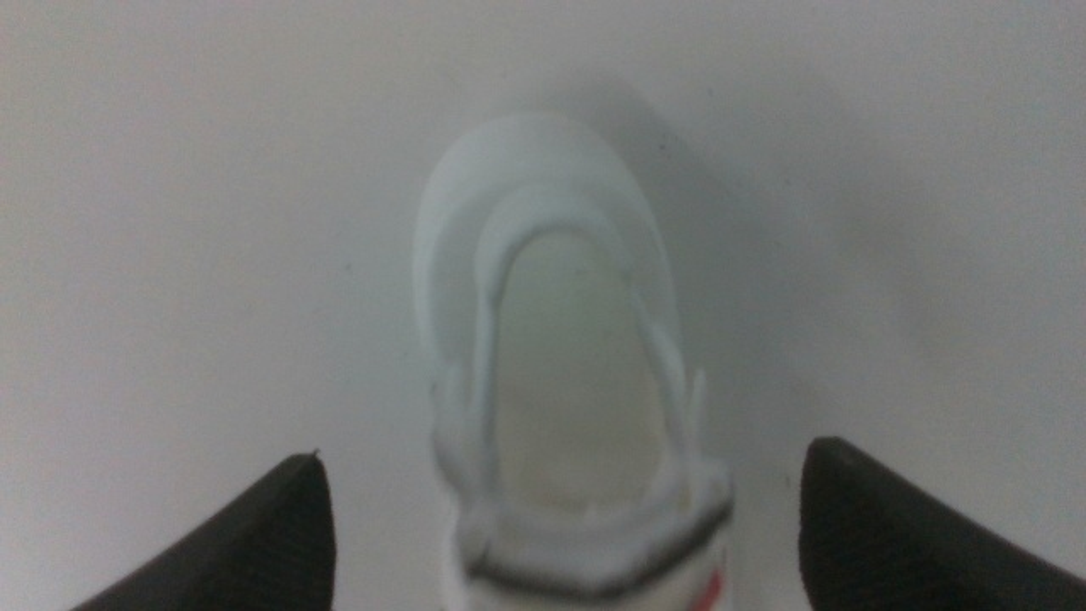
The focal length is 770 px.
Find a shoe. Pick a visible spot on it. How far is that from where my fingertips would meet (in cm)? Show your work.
Where the fingertips would meet: at (575, 494), depth ≈ 11.9 cm
Shoe: at (560, 374), depth ≈ 16.7 cm
Ahead = object depth - fingertip depth = 16.7 - 11.9 = 4.8 cm
Right of the fingertips ≈ -0.2 cm
Down from the fingertips ≈ -1.4 cm
Distance = √(ahead² + right² + down²) = √(4.8² + (-0.2)² + (-1.4)²) = 5.0 cm
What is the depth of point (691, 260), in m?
0.17
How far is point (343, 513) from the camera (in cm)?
17.1
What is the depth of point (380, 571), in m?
0.17
